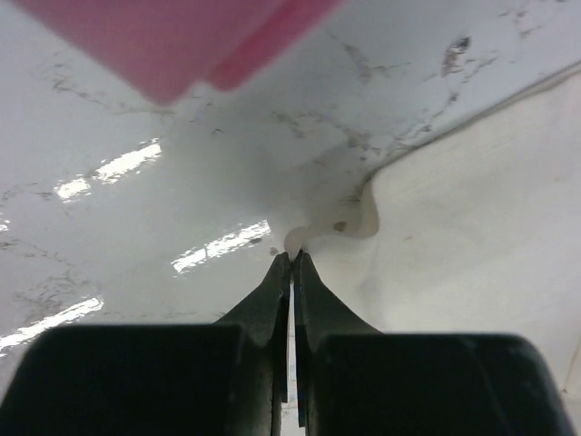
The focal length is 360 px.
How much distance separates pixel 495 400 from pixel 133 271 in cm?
15.7

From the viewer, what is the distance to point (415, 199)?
17.5cm

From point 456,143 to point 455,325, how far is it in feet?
0.501

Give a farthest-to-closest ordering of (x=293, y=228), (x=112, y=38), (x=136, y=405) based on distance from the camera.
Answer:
(x=293, y=228), (x=112, y=38), (x=136, y=405)

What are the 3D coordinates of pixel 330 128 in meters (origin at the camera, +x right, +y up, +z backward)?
(0.014, 0.036, -0.142)

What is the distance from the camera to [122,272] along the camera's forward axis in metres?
0.158

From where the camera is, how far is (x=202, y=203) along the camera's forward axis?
0.147 meters

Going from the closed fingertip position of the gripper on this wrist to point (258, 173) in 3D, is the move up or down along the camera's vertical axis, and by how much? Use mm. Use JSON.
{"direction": "up", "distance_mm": 37}

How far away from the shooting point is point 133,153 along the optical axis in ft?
0.421

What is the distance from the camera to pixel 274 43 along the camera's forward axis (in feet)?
0.388

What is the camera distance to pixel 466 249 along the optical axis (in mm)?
209

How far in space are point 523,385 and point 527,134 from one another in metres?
0.175

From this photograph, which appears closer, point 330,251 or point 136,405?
point 136,405

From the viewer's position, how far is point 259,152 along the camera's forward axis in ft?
0.460

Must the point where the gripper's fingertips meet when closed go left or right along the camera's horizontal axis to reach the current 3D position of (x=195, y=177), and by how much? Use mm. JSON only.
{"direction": "left", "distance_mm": 38}

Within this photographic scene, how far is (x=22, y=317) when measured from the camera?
0.158m

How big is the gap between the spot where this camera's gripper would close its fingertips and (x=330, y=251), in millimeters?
38

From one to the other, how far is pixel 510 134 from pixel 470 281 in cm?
10.2

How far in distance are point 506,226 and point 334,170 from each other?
121mm

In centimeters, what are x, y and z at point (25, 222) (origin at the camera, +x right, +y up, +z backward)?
(-10.2, -0.1, -13.3)

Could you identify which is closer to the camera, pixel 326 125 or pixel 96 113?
pixel 96 113

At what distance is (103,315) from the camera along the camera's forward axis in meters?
0.170

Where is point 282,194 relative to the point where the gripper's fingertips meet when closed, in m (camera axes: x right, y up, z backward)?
(-0.004, 0.029, -0.005)

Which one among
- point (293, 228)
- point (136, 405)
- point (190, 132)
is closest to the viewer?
point (136, 405)

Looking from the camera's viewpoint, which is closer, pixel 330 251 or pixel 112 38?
pixel 112 38

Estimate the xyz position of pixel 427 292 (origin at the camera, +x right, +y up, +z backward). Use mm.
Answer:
(83, -46, -225)
